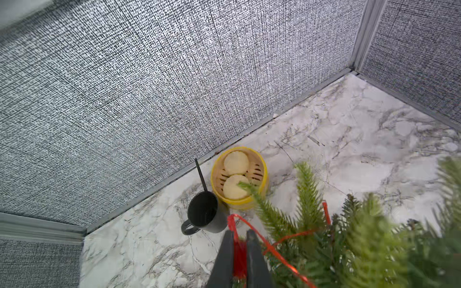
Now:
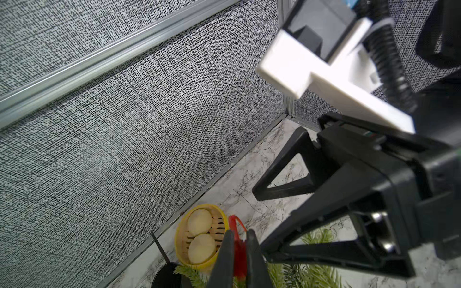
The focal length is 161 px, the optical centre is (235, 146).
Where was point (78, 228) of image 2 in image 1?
[125, 140]
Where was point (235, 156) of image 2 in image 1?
[280, 107]
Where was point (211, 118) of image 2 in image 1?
[267, 52]
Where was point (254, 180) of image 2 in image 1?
[299, 135]
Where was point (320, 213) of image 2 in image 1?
moved
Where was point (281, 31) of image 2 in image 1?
moved
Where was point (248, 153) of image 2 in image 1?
[296, 106]
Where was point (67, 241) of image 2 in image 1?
[116, 150]
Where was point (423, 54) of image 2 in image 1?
moved
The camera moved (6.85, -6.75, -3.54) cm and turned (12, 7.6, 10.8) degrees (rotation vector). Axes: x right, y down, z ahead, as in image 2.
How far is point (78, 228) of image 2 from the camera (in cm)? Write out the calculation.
In image 1: (125, 140)
Lens distortion: small, but non-square pixels can throw off triangulation
Depth by eye ≈ 42.7 cm
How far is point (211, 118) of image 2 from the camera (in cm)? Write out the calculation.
In image 1: (267, 52)
Lens distortion: small, but non-square pixels can throw off triangulation
Depth by eye ≈ 54.6 cm
